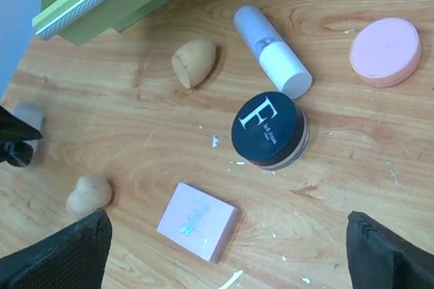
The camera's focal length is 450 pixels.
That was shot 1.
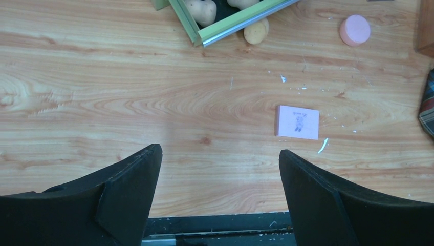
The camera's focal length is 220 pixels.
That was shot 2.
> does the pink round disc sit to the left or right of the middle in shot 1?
right
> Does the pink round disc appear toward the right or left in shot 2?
right
